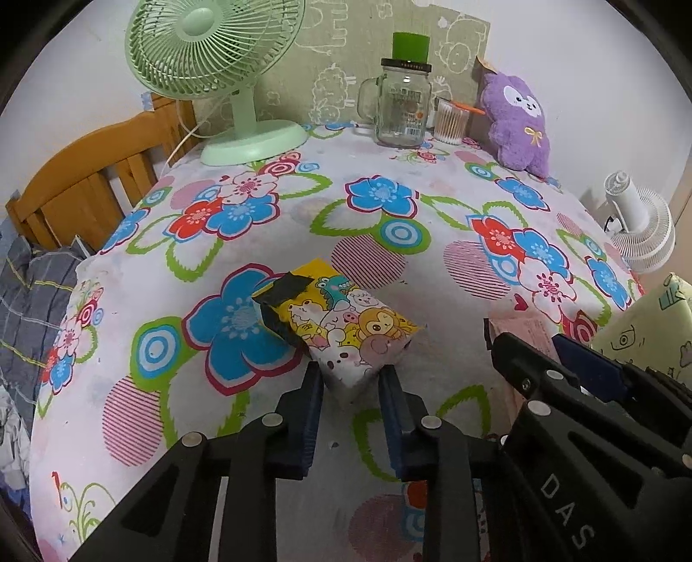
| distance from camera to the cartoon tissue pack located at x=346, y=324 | 11.8 cm |
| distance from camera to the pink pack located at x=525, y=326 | 12.1 cm |
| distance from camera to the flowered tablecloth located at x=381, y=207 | 23.5 cm |
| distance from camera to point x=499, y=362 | 10.9 cm |
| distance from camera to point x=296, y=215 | 22.5 cm |
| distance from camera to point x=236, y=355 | 14.3 cm |
